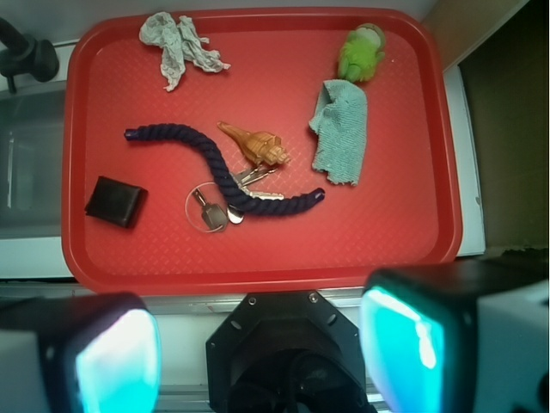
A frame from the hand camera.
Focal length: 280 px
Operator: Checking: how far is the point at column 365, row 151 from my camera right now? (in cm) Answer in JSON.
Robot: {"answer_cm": 29.8}
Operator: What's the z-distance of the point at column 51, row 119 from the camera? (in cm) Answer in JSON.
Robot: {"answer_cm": 30.2}
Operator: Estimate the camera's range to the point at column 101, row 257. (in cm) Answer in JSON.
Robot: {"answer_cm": 28.5}
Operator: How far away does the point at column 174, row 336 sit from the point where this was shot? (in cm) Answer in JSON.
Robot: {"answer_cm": 28.2}
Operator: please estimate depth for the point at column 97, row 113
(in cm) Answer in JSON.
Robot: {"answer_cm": 29.9}
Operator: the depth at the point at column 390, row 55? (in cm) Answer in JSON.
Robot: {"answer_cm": 30.8}
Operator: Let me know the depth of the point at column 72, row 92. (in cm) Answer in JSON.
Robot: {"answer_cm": 28.8}
